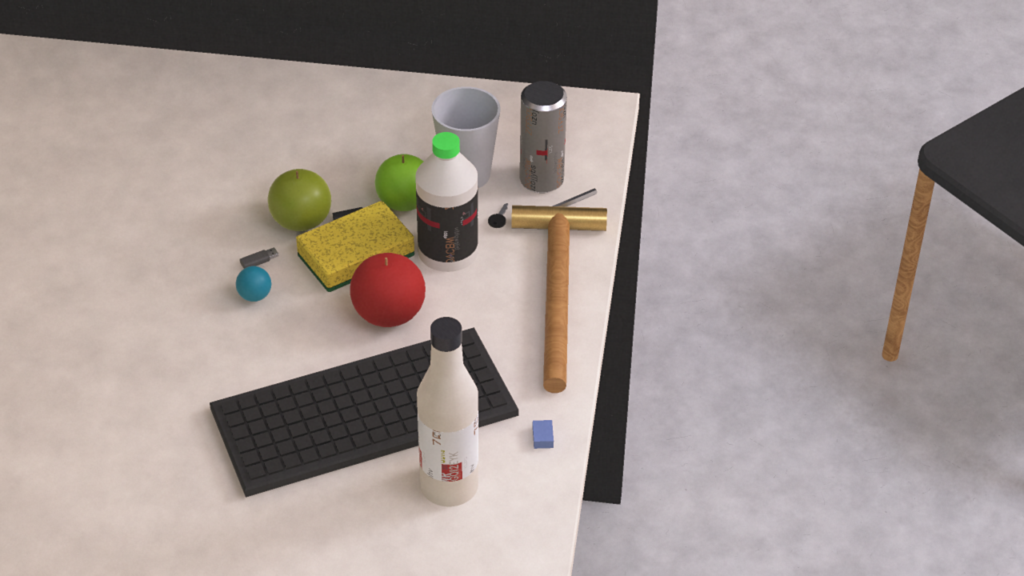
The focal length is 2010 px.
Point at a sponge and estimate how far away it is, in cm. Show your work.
Position in the image: (353, 243)
Endpoints: (307, 266), (403, 224)
Size in pixels = sqrt((403 - 307)^2 + (266 - 224)^2) = 105 px
Actual size: about 12.0 cm
Distance = focal length * actual size / size in pixels = 2010 * 12.0 / 105 = 229.7 cm
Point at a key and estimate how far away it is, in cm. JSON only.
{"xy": [498, 218], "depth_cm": 234.5}
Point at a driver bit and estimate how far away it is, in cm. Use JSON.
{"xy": [578, 198], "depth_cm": 236.6}
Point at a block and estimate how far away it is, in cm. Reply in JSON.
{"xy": [542, 434], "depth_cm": 209.9}
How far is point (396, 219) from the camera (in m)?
2.302
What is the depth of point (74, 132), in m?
2.453
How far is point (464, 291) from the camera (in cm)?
226.3
